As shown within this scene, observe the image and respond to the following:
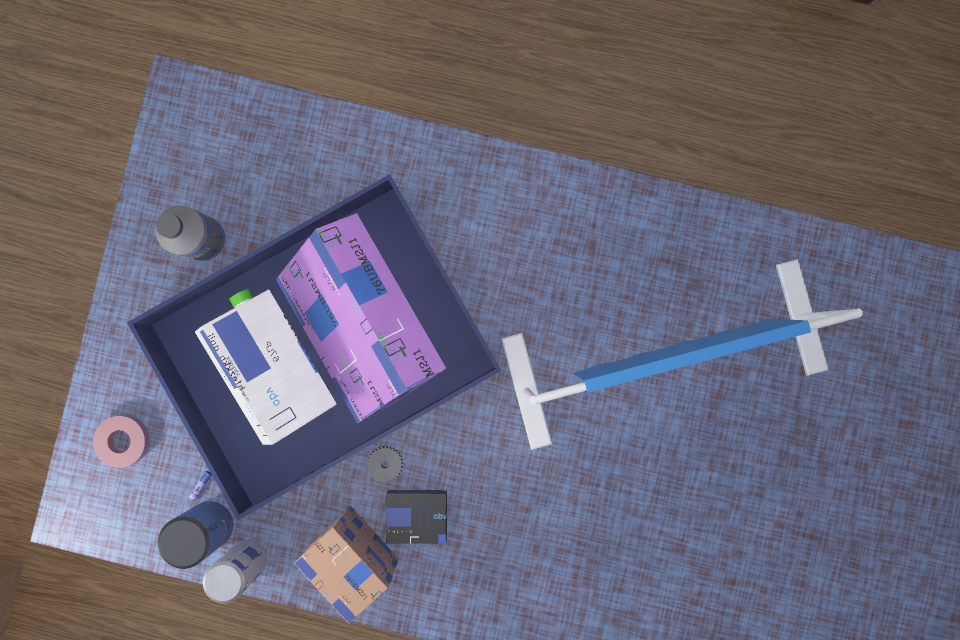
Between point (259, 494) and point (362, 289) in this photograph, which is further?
point (259, 494)

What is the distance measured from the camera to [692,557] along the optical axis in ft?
4.26

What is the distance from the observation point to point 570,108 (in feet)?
7.40

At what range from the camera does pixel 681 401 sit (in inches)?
51.38

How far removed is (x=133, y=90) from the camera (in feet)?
7.41

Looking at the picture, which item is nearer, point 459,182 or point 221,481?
point 221,481

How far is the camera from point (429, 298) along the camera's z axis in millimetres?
1306

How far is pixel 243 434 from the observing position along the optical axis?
1302 mm

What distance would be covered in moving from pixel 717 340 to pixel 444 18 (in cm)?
139.4

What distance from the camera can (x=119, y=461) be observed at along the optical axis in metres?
1.28

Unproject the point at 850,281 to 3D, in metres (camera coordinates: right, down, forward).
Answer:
(0.520, -0.054, 1.308)

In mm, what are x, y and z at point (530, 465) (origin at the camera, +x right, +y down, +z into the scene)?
(71, 203, 1303)

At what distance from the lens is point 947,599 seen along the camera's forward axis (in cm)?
129.8

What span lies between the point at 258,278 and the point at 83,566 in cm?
129.7

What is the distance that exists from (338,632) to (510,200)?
53.11 inches

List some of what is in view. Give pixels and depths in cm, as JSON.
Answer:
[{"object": "box", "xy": [266, 368], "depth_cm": 117.3}]

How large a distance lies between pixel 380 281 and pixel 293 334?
14.0 cm

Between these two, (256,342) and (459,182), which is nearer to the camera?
(256,342)
